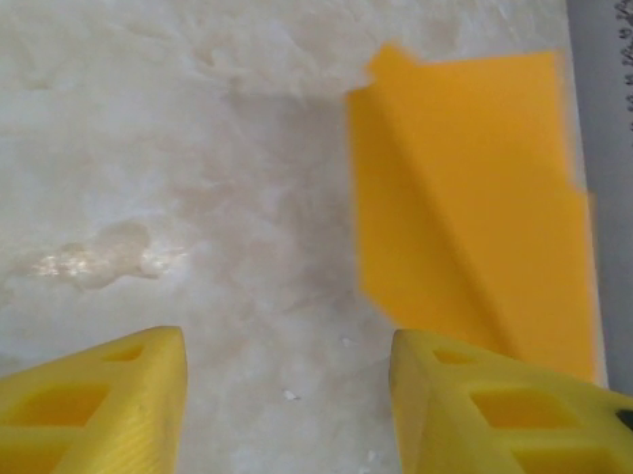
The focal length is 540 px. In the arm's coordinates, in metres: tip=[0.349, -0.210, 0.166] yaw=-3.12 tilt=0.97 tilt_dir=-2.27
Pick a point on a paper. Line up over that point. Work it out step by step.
Paper: at (470, 197)
Going straight down, the gripper lands at: (8, 309)
Offset right in the picture: about 0.139 m
Offset up in the picture: about 0.046 m
Picture right, in the arm's axes = (cos(yaw), sin(yaw)) = (cos(-3.12), sin(-3.12)) = (-1.000, -0.022)
Picture up, in the arm's axes = (-sin(yaw), cos(yaw)) = (0.022, -1.000)
Move = offset right * picture right + offset up * picture up = 0.139 * (-1.000, -0.022) + 0.046 * (0.022, -1.000) = (-0.138, -0.049) m
Goal = tip + move = (0.349, -0.210) + (-0.138, -0.049) = (0.211, -0.259) m
Length of the move = sqrt((-0.138)^2 + (-0.049)^2) = 0.146 m
Lined up to begin with (within 0.02 m)? 0.146 >= 0.02, so no
